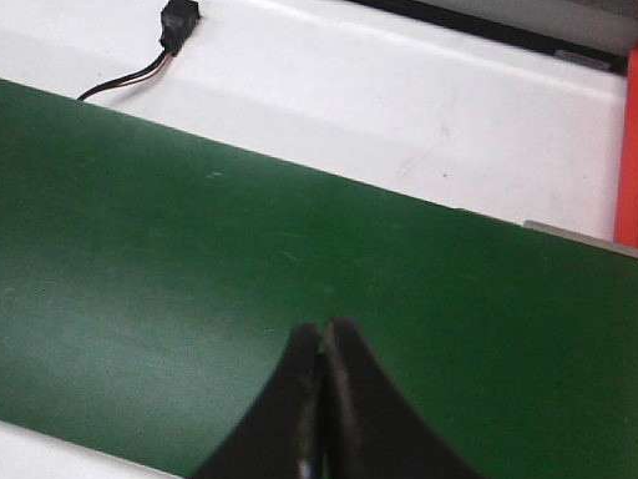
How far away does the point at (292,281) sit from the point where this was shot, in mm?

Its depth is about 279 mm.

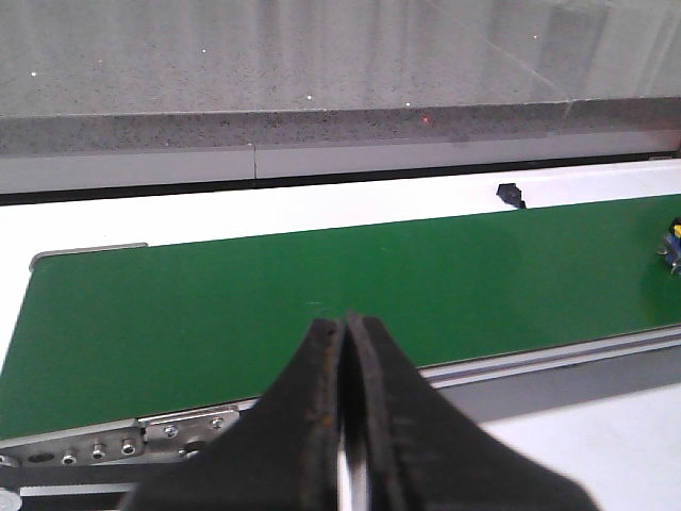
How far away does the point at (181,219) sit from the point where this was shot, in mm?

Its depth is about 549 mm.

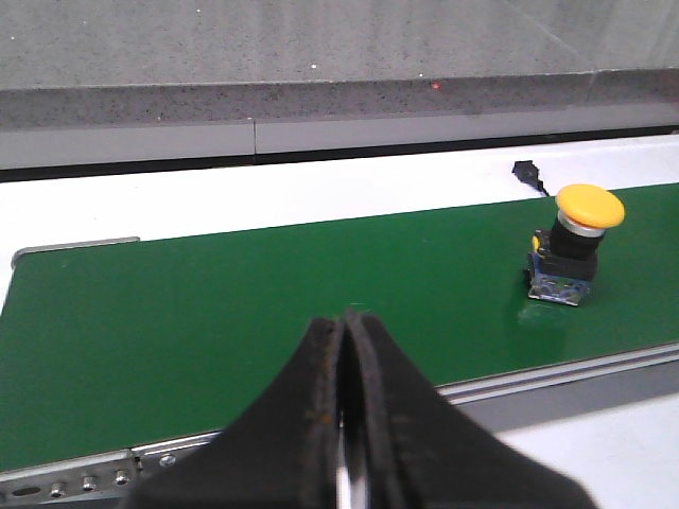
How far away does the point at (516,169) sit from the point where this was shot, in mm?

Its depth is about 582 mm.

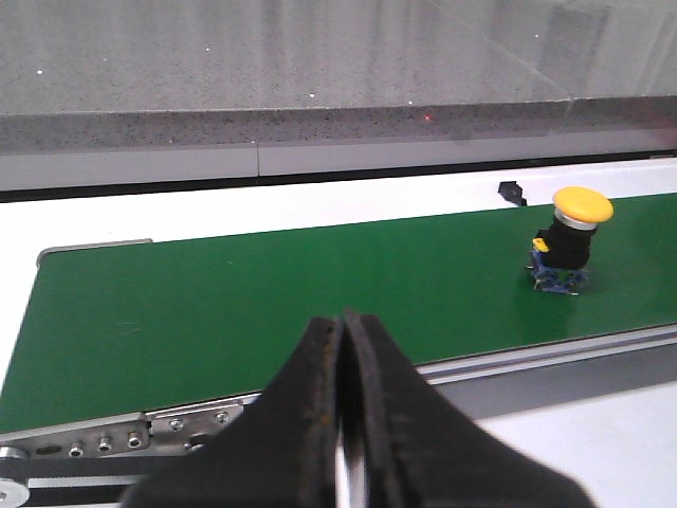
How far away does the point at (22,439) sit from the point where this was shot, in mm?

Its depth is about 268 mm.

